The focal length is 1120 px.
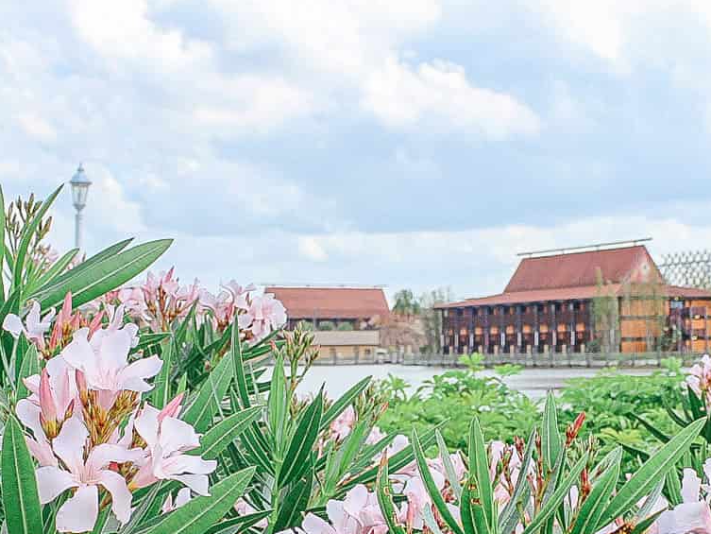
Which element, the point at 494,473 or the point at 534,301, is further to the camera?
the point at 534,301

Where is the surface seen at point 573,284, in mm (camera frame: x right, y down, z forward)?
(9209, 760, 46589)

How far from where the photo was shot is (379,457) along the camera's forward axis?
3.97 ft

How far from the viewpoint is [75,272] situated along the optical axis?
1.16 m

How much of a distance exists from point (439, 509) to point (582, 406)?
15.1 feet

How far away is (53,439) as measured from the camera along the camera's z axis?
2.29 feet

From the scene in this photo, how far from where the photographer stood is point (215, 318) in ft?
5.75

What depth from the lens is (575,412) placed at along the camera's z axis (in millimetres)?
4870

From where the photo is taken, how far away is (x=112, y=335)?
0.72 metres

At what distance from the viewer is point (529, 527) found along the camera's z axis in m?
0.86

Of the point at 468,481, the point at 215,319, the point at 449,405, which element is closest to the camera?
the point at 468,481

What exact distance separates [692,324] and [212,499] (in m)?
42.1

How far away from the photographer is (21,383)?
0.96 meters

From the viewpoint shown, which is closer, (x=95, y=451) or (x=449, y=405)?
(x=95, y=451)

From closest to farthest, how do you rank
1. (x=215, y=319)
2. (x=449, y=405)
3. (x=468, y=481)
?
(x=468, y=481) → (x=215, y=319) → (x=449, y=405)

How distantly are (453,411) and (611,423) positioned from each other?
766 millimetres

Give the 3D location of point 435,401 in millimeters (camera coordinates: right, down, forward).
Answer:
(397, 650, 5471)

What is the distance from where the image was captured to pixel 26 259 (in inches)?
45.1

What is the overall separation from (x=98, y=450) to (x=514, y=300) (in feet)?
158

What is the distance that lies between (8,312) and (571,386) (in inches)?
222

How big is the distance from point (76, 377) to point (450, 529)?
0.33 m

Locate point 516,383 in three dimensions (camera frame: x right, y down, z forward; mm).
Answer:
(1300, 933, 8991)

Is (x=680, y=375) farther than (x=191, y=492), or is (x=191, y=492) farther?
(x=680, y=375)
